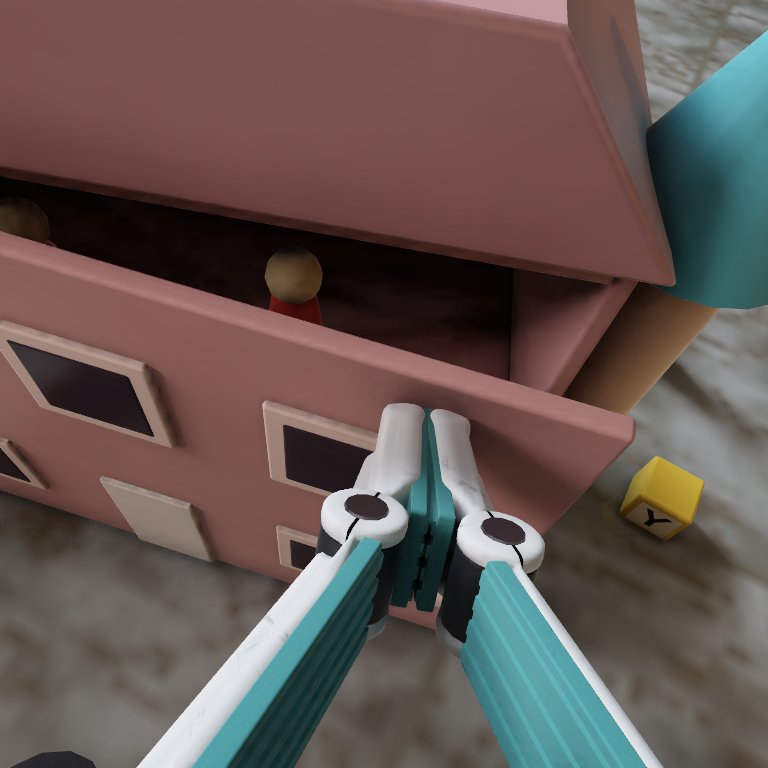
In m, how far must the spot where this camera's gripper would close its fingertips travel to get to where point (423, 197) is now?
0.076

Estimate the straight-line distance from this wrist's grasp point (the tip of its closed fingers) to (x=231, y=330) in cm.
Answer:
6.5

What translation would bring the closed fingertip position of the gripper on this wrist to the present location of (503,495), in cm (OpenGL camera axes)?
(3.1, -1.5, -4.5)

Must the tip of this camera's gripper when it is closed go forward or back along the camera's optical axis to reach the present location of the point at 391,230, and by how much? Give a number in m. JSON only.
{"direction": "forward", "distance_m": 0.020}

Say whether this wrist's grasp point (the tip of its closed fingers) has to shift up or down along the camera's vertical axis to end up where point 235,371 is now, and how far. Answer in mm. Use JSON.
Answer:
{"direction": "up", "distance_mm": 27}

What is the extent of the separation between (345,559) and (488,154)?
0.110 meters

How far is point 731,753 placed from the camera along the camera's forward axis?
37.6 centimetres

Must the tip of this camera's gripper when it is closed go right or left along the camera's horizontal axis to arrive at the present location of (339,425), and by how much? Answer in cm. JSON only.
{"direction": "left", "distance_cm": 2.4}

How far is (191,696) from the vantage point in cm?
36.2

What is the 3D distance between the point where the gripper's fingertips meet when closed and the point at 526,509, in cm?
6.6

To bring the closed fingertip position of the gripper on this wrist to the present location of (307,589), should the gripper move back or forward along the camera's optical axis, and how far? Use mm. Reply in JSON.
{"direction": "back", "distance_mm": 72}

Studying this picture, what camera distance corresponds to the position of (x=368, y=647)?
385 millimetres

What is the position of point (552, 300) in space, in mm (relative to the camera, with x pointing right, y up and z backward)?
(73, 36, -274)

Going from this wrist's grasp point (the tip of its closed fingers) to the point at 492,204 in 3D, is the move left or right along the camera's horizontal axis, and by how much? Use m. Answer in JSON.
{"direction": "right", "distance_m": 0.021}

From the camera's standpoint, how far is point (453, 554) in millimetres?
125

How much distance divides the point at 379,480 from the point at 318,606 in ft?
0.146

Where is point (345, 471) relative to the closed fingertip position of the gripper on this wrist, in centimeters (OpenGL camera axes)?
(-2.3, -0.8, -5.6)

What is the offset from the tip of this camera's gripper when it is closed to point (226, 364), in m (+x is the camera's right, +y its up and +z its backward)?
(-0.058, 0.029, -0.024)

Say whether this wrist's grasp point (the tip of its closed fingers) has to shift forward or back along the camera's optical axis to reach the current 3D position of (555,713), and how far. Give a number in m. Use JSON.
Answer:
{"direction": "back", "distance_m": 0.080}

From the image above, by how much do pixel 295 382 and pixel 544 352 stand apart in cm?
12.6
